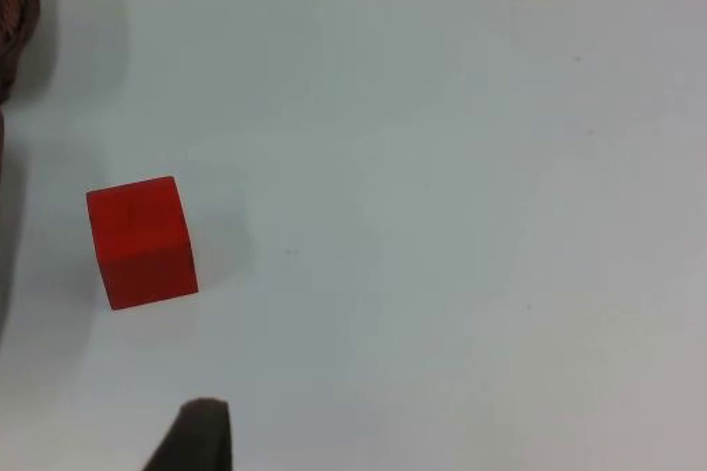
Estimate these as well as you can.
[INFO] the red cube width (real): 4.7 cm
[INFO] the red cube depth estimate: 44.3 cm
